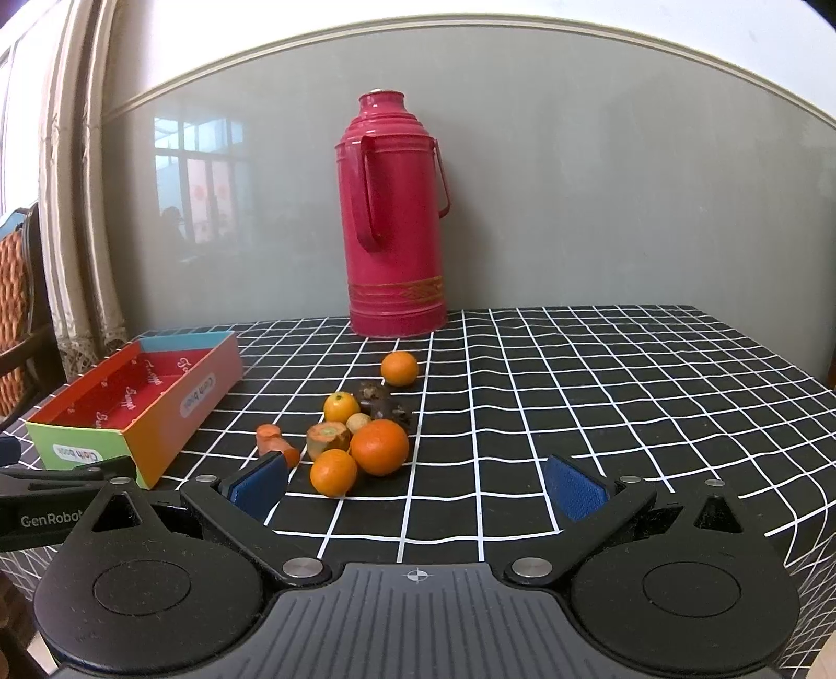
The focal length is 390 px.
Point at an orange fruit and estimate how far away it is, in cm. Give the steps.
Position in the image: (381, 444)
Endpoints: (358, 464), (404, 431)
Size in the image = sqrt((404 - 358)**2 + (464 - 431)**2) = 57 px
Real size ~ 3.8 cm
Depth = focal length * real size / size in the image = 390 * 3.8 / 57 = 26.0 cm
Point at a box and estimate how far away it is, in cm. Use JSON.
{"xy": [123, 395], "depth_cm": 38.7}
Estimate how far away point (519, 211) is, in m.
0.59
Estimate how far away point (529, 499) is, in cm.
23.1
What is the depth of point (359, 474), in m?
0.27
